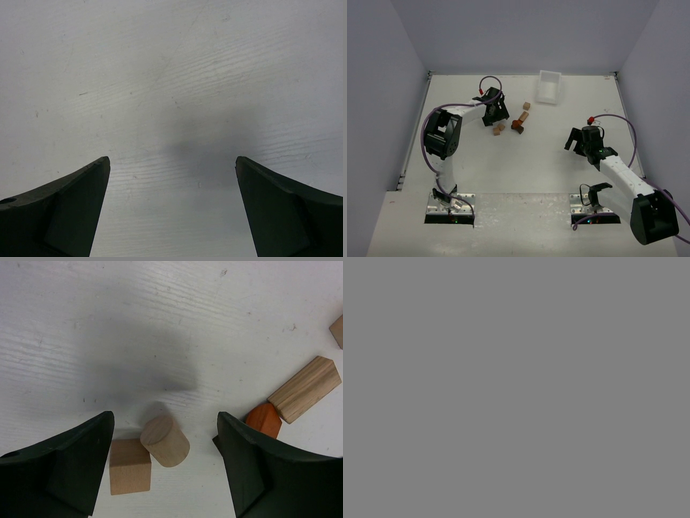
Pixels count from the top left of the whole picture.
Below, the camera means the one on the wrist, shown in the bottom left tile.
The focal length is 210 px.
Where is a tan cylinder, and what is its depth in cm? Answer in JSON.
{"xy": [166, 439], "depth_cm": 15.0}
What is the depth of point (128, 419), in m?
0.168
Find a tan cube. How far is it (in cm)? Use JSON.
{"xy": [128, 466], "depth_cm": 15.0}
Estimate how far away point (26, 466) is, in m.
0.065
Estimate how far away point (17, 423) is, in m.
0.148
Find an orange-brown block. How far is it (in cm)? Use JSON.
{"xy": [263, 420], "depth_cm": 17.9}
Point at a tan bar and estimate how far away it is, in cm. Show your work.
Position in the image: (304, 388)
Endpoints: (295, 374), (317, 402)
Span in pixels = sqrt((317 - 295)**2 + (402 - 374)**2) = 36 px
True span ~ 3.2 cm
Distance from the camera = focal length * true span / span in pixels = 210 * 3.2 / 36 = 18.7 cm
